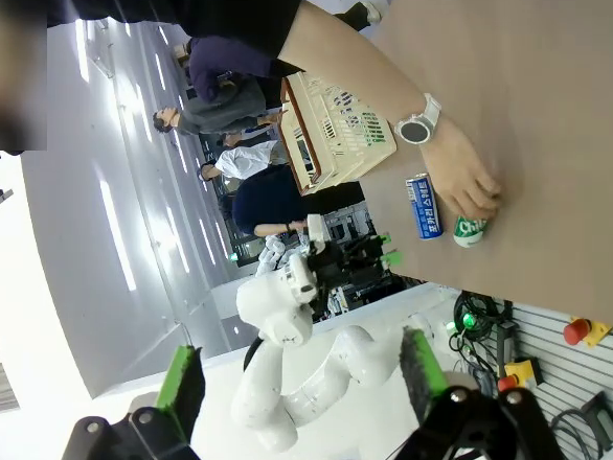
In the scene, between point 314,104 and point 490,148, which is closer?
point 490,148

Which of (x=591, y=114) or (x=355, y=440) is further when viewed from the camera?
(x=355, y=440)

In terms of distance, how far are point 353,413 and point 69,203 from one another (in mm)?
2412

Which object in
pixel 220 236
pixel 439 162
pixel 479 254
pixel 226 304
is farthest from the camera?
pixel 220 236

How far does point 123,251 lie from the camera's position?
3.135 metres

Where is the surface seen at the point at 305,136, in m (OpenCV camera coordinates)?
(-0.001, -0.216, 0.850)

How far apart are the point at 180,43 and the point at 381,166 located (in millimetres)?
7005

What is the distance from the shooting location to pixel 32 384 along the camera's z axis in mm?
1802

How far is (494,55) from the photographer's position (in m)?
0.439

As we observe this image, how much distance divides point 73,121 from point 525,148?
3325 millimetres

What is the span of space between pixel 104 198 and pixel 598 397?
350.0 centimetres

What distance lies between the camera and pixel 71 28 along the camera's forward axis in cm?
286.1

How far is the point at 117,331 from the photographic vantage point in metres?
2.561

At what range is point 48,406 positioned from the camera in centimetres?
181.5

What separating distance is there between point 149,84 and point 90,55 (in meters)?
1.906

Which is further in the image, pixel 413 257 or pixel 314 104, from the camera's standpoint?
pixel 413 257

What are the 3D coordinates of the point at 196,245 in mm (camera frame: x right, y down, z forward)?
(-1666, 222, 5510)

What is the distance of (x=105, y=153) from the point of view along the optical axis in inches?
129.55

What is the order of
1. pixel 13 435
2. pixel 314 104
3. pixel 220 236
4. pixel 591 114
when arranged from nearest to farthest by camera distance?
1. pixel 591 114
2. pixel 314 104
3. pixel 13 435
4. pixel 220 236

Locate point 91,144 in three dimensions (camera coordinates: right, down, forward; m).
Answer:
(-1.968, -0.797, 3.005)

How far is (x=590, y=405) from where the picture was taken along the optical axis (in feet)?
1.672

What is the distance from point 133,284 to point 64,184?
45.08 inches

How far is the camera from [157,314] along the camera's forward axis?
346.0 centimetres
